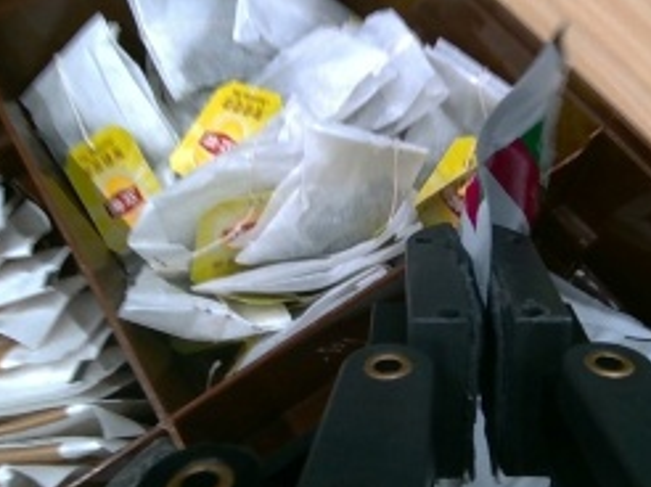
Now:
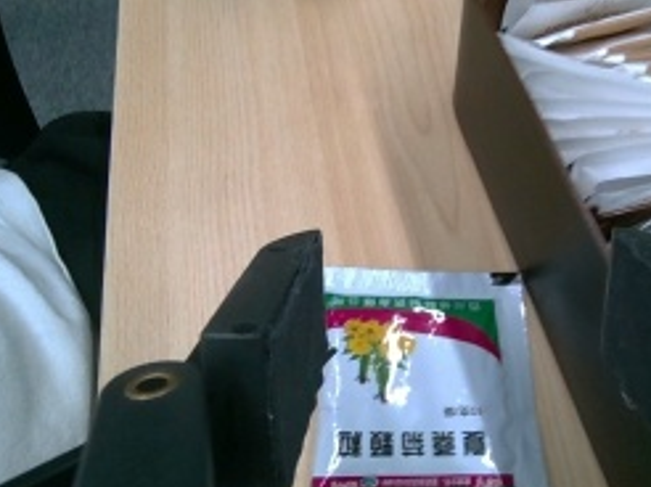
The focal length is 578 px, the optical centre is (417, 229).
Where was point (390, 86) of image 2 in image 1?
out of view
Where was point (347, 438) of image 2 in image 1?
out of view
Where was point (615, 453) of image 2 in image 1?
out of view
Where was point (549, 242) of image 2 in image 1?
out of view
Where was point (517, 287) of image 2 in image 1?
out of view
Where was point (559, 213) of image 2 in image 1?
out of view
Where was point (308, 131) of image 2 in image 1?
out of view
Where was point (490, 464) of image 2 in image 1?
out of view
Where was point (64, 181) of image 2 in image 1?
out of view
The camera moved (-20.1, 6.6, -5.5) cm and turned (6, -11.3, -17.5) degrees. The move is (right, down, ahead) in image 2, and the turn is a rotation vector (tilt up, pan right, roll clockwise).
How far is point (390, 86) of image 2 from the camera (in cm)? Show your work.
In image 1: out of view, so can't triangulate
Depth by eye: about 25.1 cm
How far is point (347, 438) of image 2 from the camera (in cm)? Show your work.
In image 1: out of view, so can't triangulate
Depth by eye: about 16.8 cm
